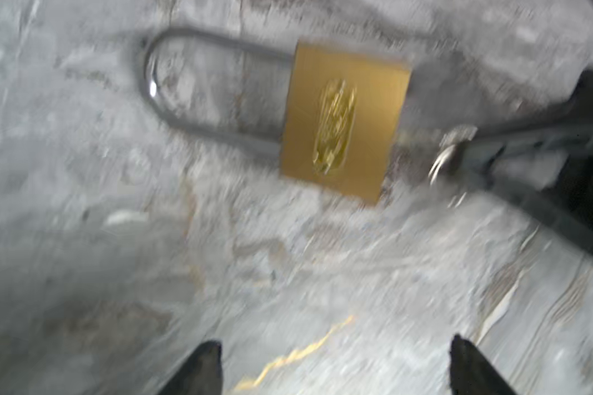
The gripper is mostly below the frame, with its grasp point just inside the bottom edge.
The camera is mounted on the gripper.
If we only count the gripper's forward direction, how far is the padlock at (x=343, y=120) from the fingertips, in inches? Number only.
2.9

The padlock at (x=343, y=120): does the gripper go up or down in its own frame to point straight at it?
up

